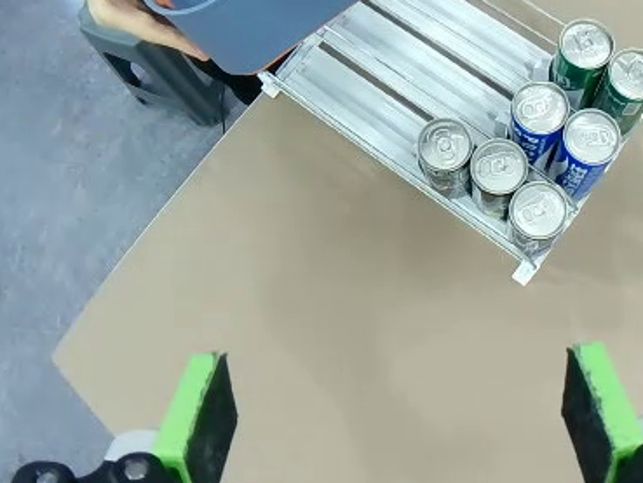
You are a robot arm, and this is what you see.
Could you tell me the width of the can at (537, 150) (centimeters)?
4.9 centimeters
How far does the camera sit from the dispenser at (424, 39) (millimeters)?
730 millimeters
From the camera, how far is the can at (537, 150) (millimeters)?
578 millimeters
